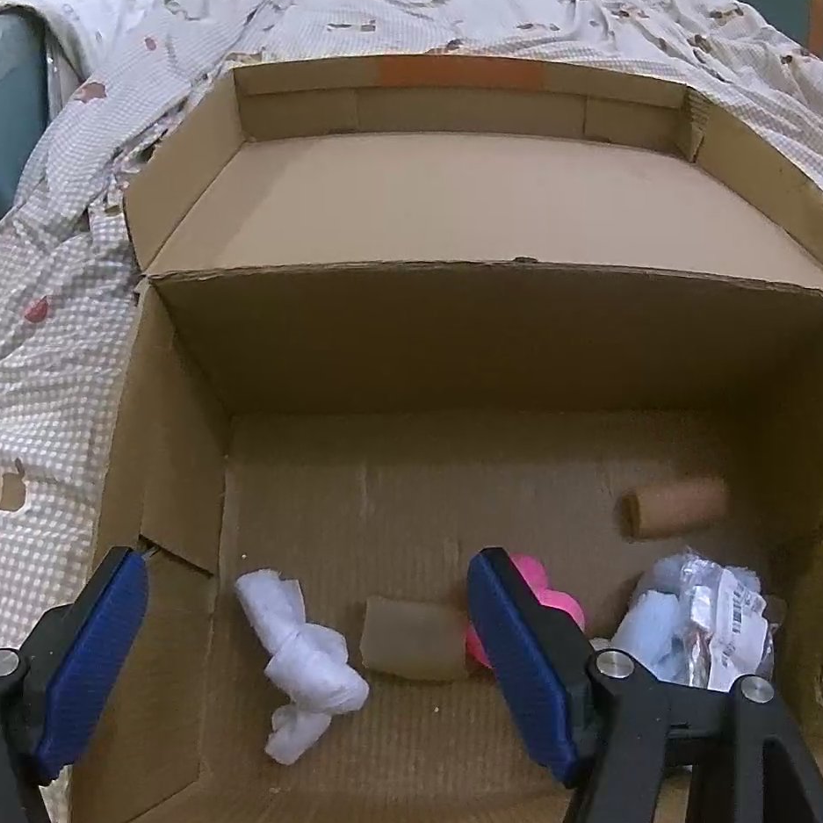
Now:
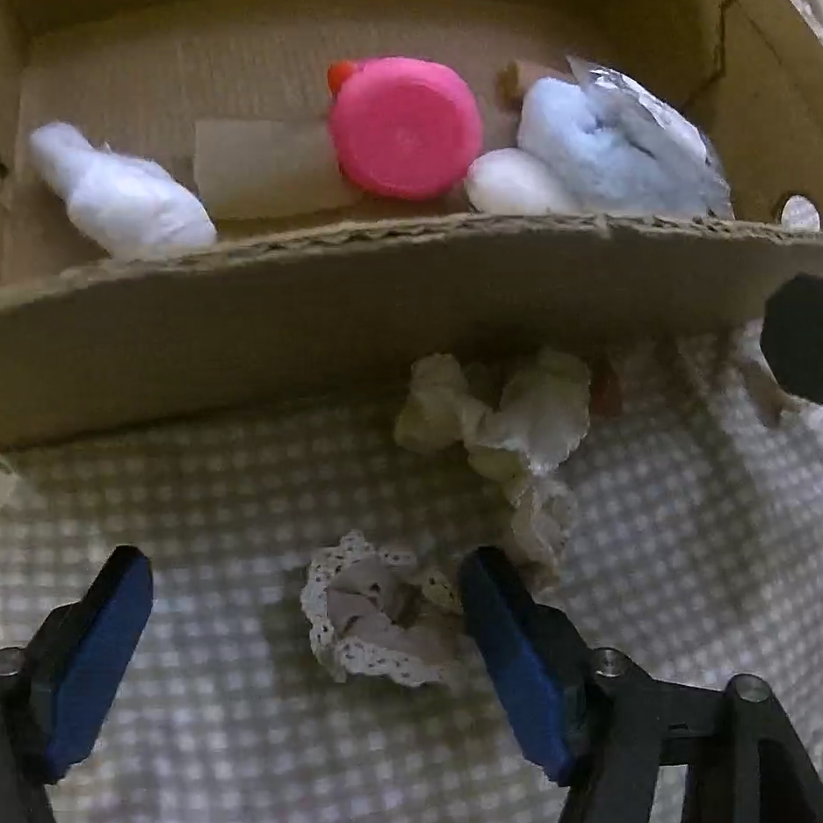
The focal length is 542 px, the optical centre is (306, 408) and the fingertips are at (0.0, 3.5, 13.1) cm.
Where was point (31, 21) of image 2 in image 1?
[232, 403]
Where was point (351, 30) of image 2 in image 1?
[509, 482]
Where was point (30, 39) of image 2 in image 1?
[231, 419]
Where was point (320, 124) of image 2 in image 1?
[461, 621]
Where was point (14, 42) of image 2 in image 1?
[216, 431]
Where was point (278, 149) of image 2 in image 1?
[426, 635]
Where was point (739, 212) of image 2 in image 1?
[793, 671]
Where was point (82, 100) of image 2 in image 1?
[276, 525]
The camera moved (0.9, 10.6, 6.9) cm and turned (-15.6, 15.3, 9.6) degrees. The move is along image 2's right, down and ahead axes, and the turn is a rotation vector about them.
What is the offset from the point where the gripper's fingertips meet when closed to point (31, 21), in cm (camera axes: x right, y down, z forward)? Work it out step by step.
In image 1: (232, 403)
Lens distortion: too large to triangulate
Depth ≈ 16.0 cm
Right of the camera ≈ -11.4 cm
Down from the camera ≈ -16.1 cm
Offset = (right, down, depth) − fingertips = (-11.4, -16.1, 16.0) − (0.0, 3.5, 13.1) = (-11.4, -19.6, 2.9) cm
Between the fingers? no
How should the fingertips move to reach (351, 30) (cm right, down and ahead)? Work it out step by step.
In image 1: (509, 482)
Lens distortion: too large to triangulate
Depth ≈ 18.0 cm
Right of the camera ≈ 1.8 cm
Down from the camera ≈ -15.3 cm
Offset = (right, down, depth) − fingertips = (1.8, -15.3, 18.0) − (0.0, 3.5, 13.1) = (1.8, -18.8, 4.9) cm
Between the fingers? no
